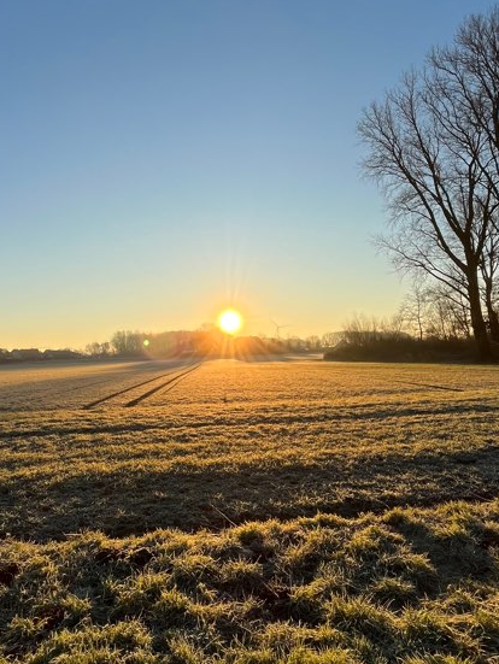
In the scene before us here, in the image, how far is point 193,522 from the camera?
5.50 m

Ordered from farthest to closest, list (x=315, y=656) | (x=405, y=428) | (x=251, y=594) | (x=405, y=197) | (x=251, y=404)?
(x=405, y=197)
(x=251, y=404)
(x=405, y=428)
(x=251, y=594)
(x=315, y=656)

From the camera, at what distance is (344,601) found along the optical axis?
12.1ft

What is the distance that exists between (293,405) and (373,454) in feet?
22.1

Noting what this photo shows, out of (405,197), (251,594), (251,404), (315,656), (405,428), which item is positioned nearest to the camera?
(315,656)

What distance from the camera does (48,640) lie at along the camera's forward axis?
3122 millimetres

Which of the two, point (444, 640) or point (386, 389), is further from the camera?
point (386, 389)

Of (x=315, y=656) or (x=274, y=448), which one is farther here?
(x=274, y=448)

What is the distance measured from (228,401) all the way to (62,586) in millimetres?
13183

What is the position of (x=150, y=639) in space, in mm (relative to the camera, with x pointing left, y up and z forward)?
(671, -2026, 3181)

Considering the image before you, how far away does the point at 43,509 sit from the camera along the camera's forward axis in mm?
5867

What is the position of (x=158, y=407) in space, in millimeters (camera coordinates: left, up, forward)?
(3063, -2523, 15818)

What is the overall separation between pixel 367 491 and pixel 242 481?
1681 mm

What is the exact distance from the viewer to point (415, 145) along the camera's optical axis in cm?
3843

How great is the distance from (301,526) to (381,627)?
1978 mm

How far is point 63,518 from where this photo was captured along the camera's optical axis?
18.1 feet

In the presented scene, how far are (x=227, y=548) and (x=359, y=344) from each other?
60.5m

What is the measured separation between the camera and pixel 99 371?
47.2 m

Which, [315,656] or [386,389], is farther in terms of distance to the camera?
[386,389]

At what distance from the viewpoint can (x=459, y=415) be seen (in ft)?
40.7

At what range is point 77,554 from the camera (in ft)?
14.6

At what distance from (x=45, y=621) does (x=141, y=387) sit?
74.7ft

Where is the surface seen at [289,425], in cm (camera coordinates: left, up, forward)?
(-83, -218, 1144)
